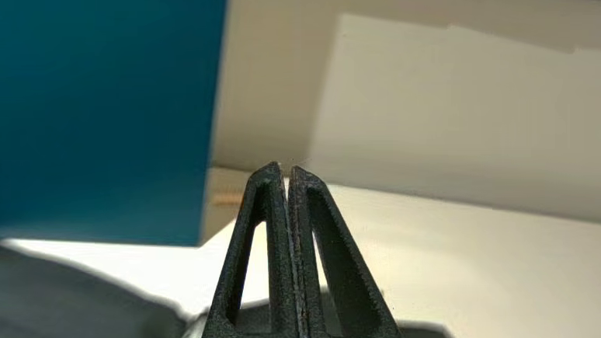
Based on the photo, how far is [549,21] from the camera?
0.358 metres

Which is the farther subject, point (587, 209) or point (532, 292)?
point (587, 209)

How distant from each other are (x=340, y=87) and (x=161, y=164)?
160mm

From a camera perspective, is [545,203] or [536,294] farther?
[545,203]

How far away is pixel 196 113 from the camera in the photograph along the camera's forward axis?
26.8 centimetres

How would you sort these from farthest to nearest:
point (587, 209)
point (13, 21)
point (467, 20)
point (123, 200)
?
point (587, 209)
point (467, 20)
point (123, 200)
point (13, 21)

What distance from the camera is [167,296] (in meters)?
0.299

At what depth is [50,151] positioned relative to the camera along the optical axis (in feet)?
0.893

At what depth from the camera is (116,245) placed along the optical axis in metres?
0.322

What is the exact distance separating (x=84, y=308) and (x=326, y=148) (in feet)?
0.811

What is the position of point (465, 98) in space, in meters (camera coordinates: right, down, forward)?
(0.122, -0.052, 0.396)

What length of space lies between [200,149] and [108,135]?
0.052 metres

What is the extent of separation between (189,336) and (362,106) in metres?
0.226

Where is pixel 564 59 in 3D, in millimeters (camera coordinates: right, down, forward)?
(182, -75, 377)

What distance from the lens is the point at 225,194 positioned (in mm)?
374

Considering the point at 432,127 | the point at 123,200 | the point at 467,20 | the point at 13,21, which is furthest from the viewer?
the point at 432,127

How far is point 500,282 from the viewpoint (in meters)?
0.364

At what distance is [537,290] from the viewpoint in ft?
1.195

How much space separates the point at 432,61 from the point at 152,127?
0.688 ft

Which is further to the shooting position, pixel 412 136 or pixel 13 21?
pixel 412 136

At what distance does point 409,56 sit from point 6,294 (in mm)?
297

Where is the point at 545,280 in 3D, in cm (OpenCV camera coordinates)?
(17.3, 8.0, 37.4)

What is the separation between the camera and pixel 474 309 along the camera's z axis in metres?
0.340
